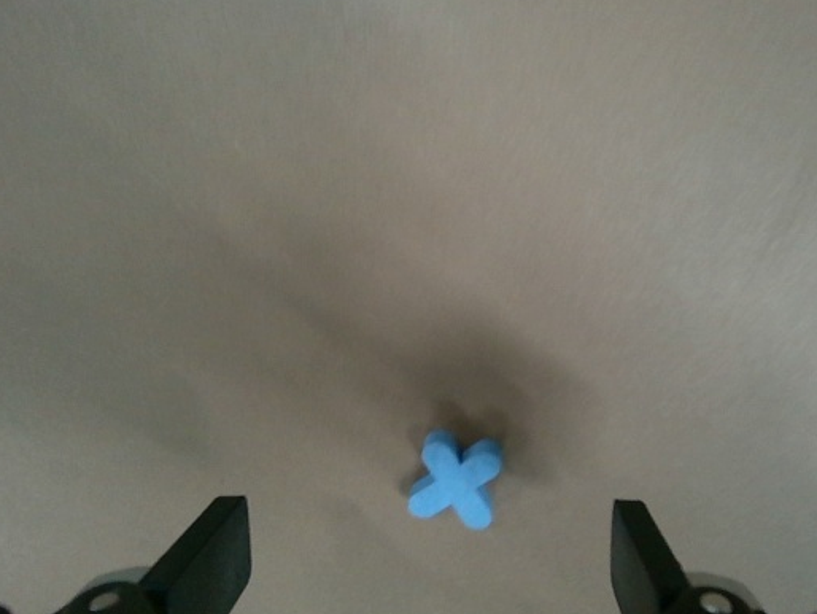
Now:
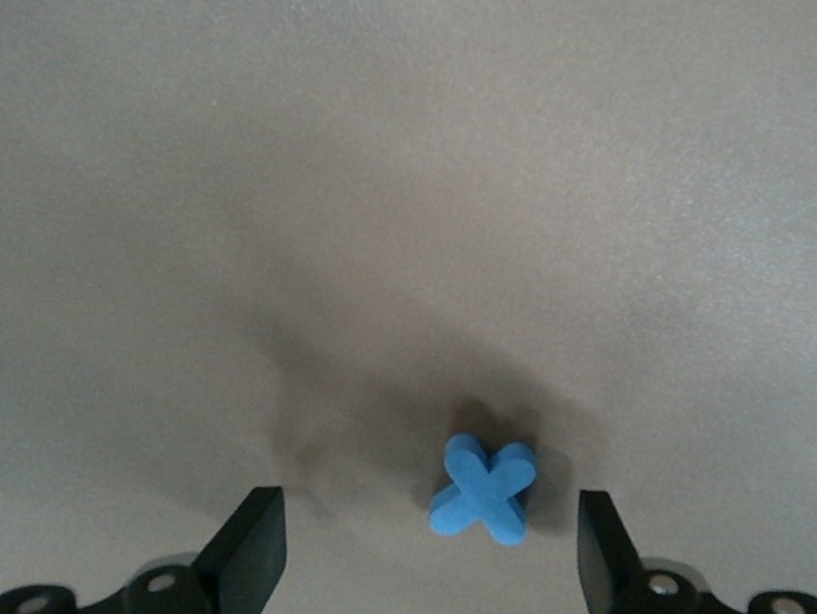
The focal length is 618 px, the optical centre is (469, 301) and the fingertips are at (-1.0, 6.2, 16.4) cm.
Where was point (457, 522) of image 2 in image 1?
[432, 507]
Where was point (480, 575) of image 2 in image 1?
[452, 556]
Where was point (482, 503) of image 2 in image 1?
[454, 491]
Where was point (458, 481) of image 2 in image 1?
[433, 470]
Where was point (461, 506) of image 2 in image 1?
[436, 492]
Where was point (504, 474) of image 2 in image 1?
[473, 467]
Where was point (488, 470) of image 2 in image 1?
[460, 462]
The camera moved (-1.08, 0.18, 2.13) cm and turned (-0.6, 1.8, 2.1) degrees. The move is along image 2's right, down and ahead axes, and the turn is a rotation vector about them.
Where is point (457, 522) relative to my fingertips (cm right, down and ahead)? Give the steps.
Same point in image 1: (432, 507)
Lens distortion: small
Corrected for the turn = (432, 507) rotated by (0.6, -1.8, -2.1) degrees = (420, 502)
Disparity in x = 420 − 457 = -37 px
Pixels from centre = 420 − 469 = -49 px
Depth = (focal length × move right − pixels from centre × move ahead) ÷ disparity = (618 × (-1.08) − (-49) × 2.13) ÷ (-37) = (-667.44 − (-104.37)) ÷ (-37) = -563.07 ÷ (-37) = 15.2 cm
Right of the camera = (x − centre x) × depth ÷ focal length = (457 − 469) × 15.2 ÷ 618 = -0.3 cm
Down from the camera = (y − centre y) × depth ÷ focal length = (522 − 301) × 15.2 ÷ 618 = 5.4 cm
Offset = (right, down, depth) − fingertips = (-0.3, 5.4, 15.2) − (-1.0, 6.2, 16.4) = (0.7, -0.8, -1.2) cm
Between the fingers? yes
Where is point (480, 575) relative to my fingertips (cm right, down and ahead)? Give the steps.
Same point in image 1: (452, 556)
Lens distortion: small
Corrected for the turn = (452, 556) rotated by (0.6, -1.8, -2.1) degrees = (442, 550)
Disparity in x = 442 − 480 = -38 px
Pixels from centre = 442 − 469 = -27 px
Depth = (focal length × move right − pixels from centre × move ahead) ÷ disparity = (618 × (-1.08) − (-27) × 2.13) ÷ (-38) = (-667.44 − (-57.51)) ÷ (-38) = -609.93 ÷ (-38) = 16.1 cm
Right of the camera = (x − centre x) × depth ÷ focal length = (480 − 469) × 16.1 ÷ 618 = 0.3 cm
Down from the camera = (y − centre y) × depth ÷ focal length = (575 − 301) × 16.1 ÷ 618 = 7.1 cm
Offset = (right, down, depth) − fingertips = (0.3, 7.1, 16.1) − (-1.0, 6.2, 16.4) = (1.3, 0.9, -0.3) cm
Between the fingers? yes
